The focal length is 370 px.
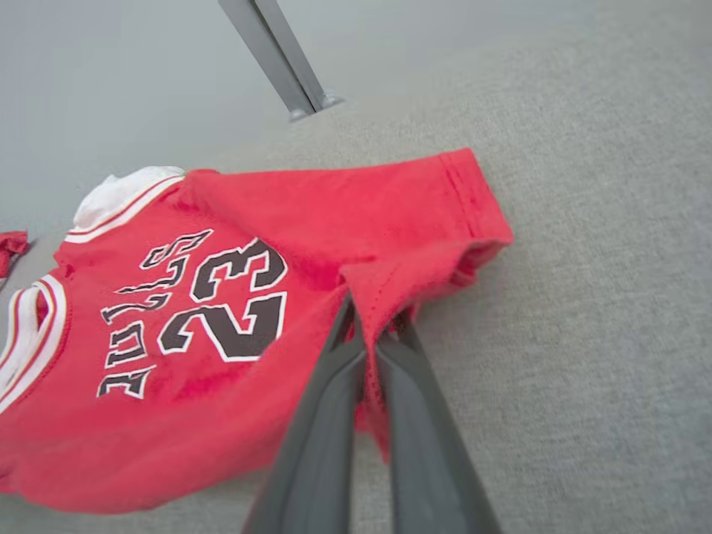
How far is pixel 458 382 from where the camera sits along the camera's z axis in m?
0.165

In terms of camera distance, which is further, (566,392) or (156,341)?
(156,341)

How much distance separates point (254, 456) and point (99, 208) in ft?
1.086

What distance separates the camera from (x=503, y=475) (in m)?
0.142

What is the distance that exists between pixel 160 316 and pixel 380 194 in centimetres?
17.3

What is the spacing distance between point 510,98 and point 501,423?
219 mm

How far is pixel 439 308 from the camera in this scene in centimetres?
18.6

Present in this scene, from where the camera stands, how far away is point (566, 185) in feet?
0.645

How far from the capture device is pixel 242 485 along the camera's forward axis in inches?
7.12

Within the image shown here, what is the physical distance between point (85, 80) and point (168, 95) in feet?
0.474

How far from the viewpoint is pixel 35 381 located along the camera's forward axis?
0.280 m

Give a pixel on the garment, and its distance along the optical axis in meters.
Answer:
[300, 222], 0.237 meters

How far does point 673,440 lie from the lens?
5.00 inches

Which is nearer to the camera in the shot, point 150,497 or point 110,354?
point 150,497

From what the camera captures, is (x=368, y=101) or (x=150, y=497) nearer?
(x=150, y=497)

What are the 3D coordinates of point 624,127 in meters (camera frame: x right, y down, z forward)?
(0.153, -0.080, 0.204)

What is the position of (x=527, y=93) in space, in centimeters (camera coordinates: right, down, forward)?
(12.0, -12.2, 25.2)

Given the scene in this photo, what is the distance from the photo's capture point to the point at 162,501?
0.600ft
